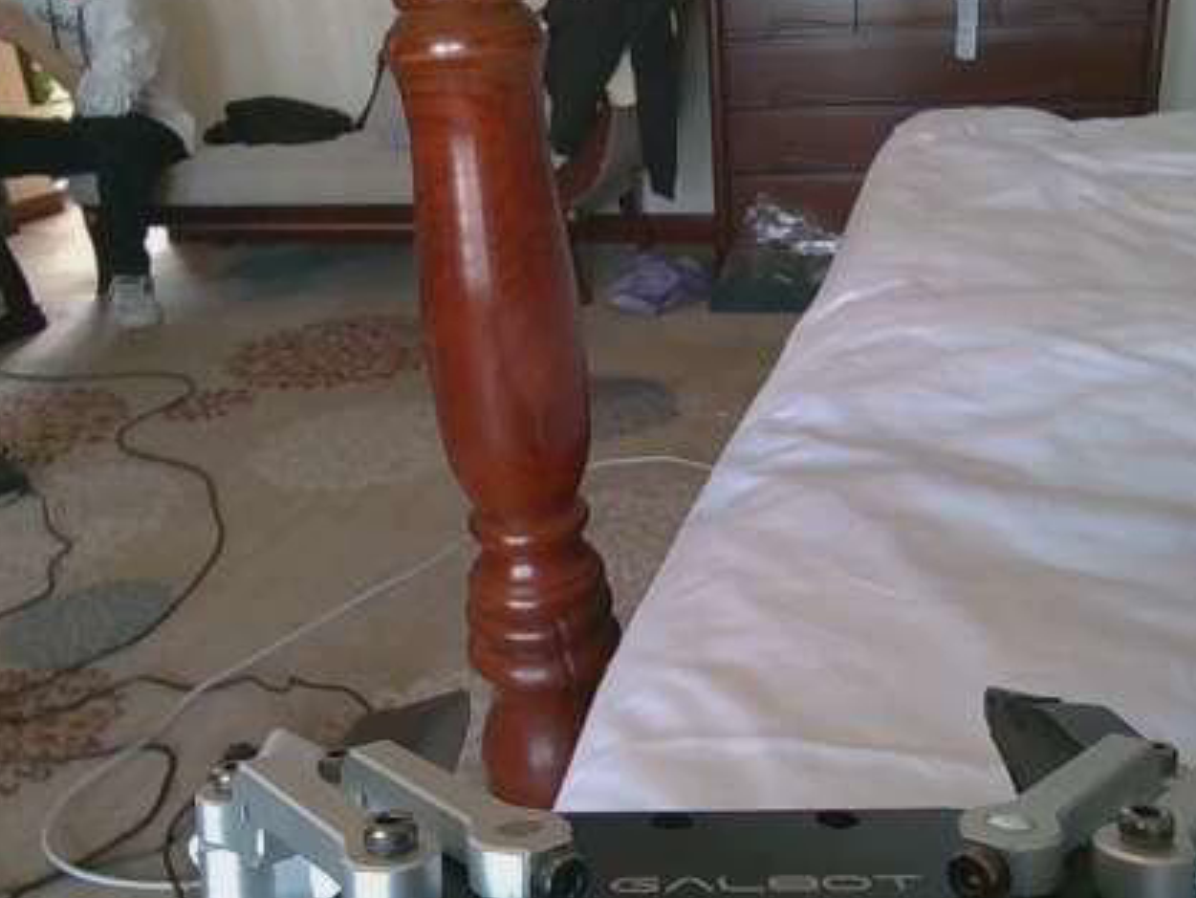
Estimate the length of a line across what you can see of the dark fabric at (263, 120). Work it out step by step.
Actual span ≈ 44.2 cm
Opposite edges: (215, 123), (347, 116)
Apparent span = √((347 - 215)² + (123 - 116)²) = 132 px
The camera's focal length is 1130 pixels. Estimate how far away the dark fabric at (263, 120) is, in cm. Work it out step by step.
Depth = focal length · actual span / apparent span = 1130 · 44.2 / 132 = 378.4 cm
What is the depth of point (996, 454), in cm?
56.1
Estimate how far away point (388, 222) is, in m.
3.221
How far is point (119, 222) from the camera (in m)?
3.121
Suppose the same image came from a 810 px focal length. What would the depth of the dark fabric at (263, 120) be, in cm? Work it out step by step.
Depth = focal length · actual span / apparent span = 810 · 44.2 / 132 = 271.2 cm
